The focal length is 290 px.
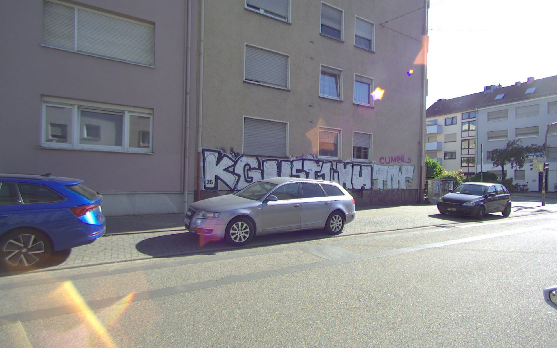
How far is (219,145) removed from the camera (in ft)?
35.1

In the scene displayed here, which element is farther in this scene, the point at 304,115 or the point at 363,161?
the point at 363,161

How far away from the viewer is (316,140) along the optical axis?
15919mm

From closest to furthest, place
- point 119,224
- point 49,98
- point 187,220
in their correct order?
1. point 187,220
2. point 119,224
3. point 49,98

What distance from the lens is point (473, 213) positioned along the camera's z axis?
1175 centimetres

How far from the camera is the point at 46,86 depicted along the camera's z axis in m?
8.06

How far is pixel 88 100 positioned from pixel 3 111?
6.45 ft

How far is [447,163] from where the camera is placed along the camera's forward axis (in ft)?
158

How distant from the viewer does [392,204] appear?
14968 mm

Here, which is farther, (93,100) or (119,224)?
(93,100)

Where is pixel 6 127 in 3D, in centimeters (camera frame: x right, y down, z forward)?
(-736, -126, 767)

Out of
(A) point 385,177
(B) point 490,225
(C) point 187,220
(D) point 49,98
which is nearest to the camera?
(C) point 187,220

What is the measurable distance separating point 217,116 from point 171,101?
166 cm

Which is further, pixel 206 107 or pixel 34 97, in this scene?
pixel 206 107

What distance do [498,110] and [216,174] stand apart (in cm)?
4726

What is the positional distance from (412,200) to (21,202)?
55.6ft

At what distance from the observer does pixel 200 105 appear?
10305mm

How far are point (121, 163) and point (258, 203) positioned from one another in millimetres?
5229

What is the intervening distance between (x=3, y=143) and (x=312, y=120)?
34.2 feet

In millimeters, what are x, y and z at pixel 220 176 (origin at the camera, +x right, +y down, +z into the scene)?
(-2251, 12, 10742)

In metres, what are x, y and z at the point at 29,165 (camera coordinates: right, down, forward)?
(-6.94, -0.28, 7.89)

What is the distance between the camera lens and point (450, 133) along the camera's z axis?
47.8 meters

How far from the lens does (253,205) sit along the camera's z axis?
6.60 metres
